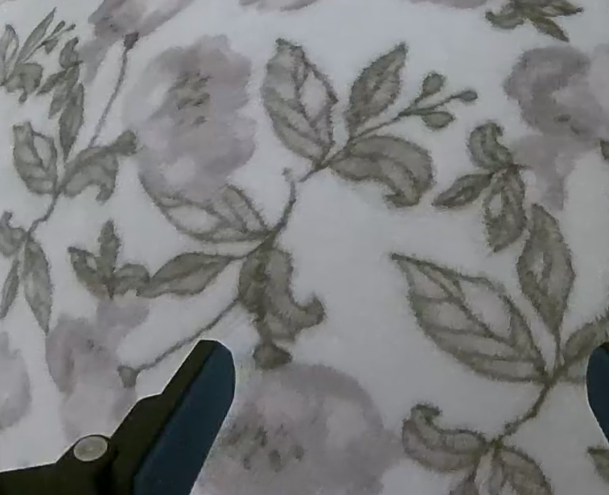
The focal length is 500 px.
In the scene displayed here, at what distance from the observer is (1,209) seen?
0.726ft

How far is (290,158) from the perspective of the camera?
0.174 metres

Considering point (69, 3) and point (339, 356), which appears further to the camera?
point (69, 3)

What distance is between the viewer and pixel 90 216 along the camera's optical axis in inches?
7.83

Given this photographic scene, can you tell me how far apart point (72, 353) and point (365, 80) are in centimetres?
16.1

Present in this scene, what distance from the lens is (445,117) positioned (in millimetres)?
159

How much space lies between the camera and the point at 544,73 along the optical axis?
0.493ft

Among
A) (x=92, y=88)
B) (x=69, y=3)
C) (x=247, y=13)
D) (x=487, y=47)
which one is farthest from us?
(x=69, y=3)

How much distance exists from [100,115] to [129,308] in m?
0.089

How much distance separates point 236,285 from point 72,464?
10.2 cm

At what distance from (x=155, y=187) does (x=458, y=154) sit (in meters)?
0.116

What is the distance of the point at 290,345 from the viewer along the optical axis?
0.162 metres

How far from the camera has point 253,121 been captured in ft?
0.597

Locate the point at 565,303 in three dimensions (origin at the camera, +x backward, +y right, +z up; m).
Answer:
(-0.136, 0.079, -0.019)

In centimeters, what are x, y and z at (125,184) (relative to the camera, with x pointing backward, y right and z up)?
(-19.6, -7.6, 2.4)

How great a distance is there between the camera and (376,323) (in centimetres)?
15.4

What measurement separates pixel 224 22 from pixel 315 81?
56 millimetres

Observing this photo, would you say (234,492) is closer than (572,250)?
No

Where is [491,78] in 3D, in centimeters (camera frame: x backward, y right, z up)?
(-15.6, 6.4, 5.9)

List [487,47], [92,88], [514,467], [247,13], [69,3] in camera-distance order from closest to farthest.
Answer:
[514,467]
[487,47]
[247,13]
[92,88]
[69,3]

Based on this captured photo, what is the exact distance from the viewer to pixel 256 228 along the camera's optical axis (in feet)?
0.568

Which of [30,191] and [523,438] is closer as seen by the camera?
[523,438]

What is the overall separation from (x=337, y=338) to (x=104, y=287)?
99 mm
